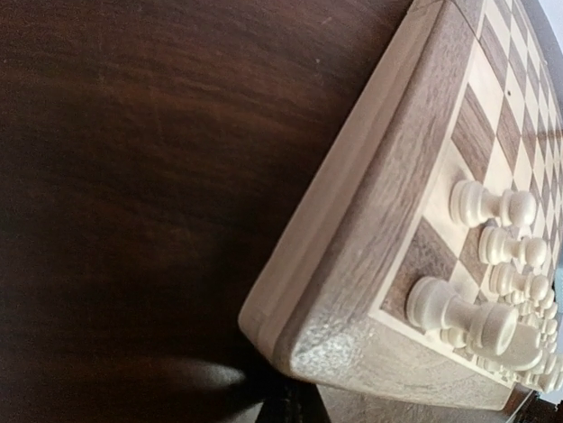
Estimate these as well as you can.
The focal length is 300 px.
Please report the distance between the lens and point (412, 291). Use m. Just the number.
0.082
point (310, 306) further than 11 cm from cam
no
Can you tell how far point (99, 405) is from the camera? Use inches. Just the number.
2.5
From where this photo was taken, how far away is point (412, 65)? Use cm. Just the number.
8.2
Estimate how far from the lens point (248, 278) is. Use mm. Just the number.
84
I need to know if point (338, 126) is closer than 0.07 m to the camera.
no
